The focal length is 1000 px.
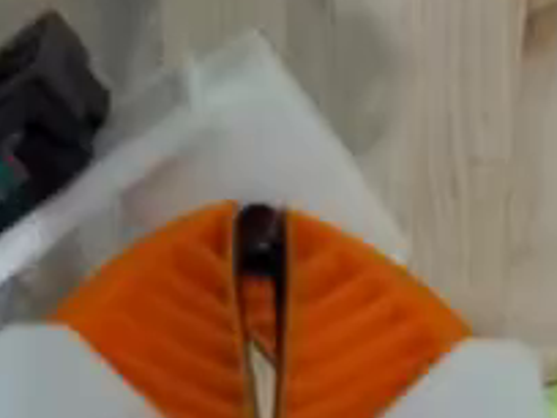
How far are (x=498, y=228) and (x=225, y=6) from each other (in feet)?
0.472

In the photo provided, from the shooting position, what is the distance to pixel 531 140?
400 millimetres

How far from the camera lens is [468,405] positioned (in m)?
0.146

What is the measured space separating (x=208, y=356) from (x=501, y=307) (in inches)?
11.09

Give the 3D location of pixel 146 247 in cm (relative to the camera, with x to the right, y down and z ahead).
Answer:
(-2.4, 0.7, 18.3)

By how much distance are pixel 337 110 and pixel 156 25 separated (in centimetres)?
7.6

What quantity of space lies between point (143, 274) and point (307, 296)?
0.095ft

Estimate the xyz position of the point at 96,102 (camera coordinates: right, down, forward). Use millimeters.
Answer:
(-36, -21, 198)

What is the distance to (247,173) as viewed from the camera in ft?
0.629

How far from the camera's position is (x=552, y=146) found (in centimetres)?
40.2

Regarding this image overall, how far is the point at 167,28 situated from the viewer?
36.8 cm

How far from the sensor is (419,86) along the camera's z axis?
0.387 meters

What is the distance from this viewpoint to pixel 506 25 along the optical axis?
0.384 m

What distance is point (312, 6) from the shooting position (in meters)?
0.372

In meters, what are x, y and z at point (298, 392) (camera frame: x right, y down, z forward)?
(0.003, 0.029, 0.161)

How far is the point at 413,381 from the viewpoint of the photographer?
156mm
